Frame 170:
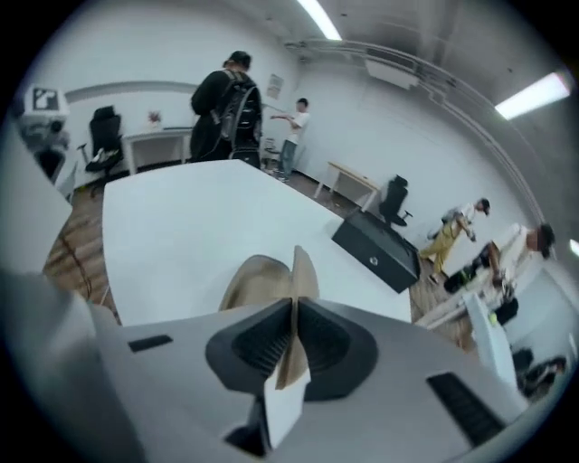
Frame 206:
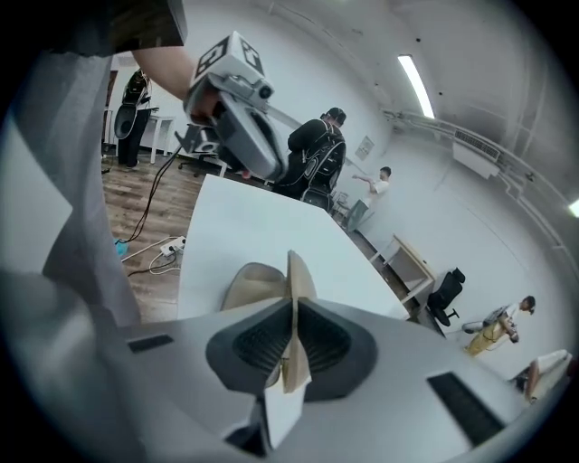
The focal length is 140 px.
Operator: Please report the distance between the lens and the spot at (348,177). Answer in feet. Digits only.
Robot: 10.8
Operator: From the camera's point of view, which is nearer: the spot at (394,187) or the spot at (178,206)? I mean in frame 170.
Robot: spot at (178,206)
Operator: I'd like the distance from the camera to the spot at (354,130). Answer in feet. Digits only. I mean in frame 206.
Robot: 8.2
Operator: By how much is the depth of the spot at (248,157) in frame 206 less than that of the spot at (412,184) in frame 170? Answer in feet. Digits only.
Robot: 6.9
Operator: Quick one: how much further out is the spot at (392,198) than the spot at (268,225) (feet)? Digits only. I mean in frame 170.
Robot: 6.5
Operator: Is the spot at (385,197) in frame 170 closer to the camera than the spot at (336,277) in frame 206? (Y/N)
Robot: N.
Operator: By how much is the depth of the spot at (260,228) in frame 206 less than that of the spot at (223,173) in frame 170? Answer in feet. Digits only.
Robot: 0.5
